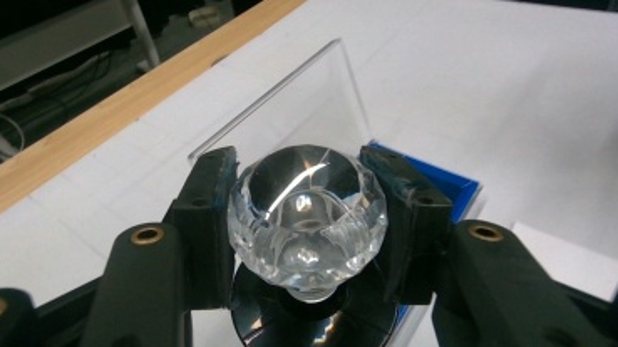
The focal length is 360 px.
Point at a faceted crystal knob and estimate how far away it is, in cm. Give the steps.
Location: (307, 222)
Edges: (250, 166), (362, 267)
Span in the image = sqrt((362 - 250)^2 + (267 - 166)^2) = 151 px
Actual span: about 4.0 cm
Distance from the camera = focal length * actual span / span in the image = 360 * 4.0 / 151 = 9.5 cm
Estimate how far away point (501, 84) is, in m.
0.342
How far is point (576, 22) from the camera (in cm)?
40.0
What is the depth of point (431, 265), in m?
0.087
